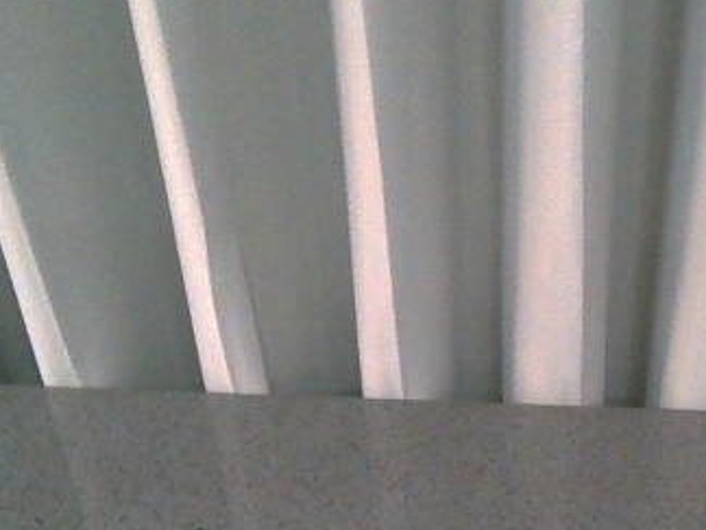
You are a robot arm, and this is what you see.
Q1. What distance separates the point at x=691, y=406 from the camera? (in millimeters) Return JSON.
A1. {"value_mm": 622}

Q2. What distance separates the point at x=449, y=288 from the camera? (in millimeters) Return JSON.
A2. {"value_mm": 649}

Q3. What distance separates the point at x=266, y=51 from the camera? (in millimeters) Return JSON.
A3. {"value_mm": 606}

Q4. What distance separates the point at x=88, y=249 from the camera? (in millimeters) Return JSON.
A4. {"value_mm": 686}

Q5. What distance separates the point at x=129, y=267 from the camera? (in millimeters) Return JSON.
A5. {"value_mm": 706}

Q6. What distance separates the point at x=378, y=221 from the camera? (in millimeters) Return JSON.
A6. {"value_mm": 601}

